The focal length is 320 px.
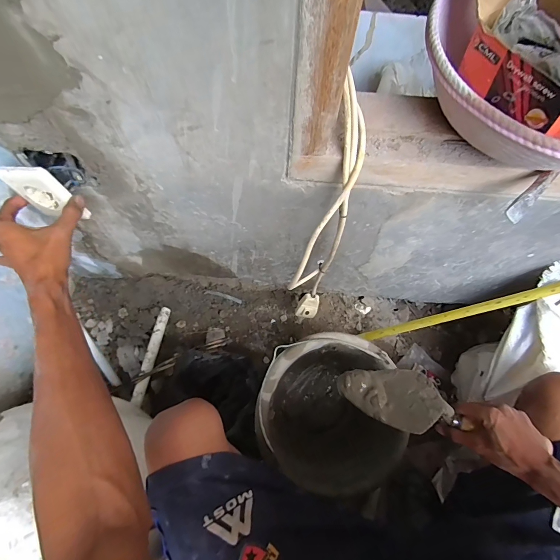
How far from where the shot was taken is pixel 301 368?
69.7cm

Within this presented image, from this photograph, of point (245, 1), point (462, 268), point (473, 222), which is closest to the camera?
point (245, 1)

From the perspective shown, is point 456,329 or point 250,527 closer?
point 250,527

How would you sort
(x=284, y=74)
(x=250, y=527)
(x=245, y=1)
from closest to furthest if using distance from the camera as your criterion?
(x=245, y=1), (x=284, y=74), (x=250, y=527)

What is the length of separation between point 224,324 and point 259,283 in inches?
4.81

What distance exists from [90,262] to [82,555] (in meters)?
0.56

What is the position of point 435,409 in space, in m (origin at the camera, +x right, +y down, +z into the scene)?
(0.213, 0.177, 0.448)

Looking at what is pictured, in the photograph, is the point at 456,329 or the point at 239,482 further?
the point at 456,329

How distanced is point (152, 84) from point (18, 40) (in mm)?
103

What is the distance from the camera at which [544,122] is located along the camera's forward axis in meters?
0.29

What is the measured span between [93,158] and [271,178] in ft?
0.69

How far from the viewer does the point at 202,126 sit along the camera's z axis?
0.33 meters

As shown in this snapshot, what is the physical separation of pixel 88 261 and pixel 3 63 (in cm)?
44.0

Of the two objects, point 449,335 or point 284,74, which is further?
point 449,335

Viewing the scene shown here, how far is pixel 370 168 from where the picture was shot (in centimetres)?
36.5

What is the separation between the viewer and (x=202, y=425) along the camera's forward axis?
1.258 ft

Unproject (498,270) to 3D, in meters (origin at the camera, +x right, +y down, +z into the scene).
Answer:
(0.391, -0.018, 0.581)

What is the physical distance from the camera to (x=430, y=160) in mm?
357

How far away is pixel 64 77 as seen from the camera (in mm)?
287

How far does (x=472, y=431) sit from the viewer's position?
441 millimetres

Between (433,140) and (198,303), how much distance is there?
21.56 inches

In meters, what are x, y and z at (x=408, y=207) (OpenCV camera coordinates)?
(0.169, -0.095, 0.426)

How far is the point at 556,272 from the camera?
0.54m
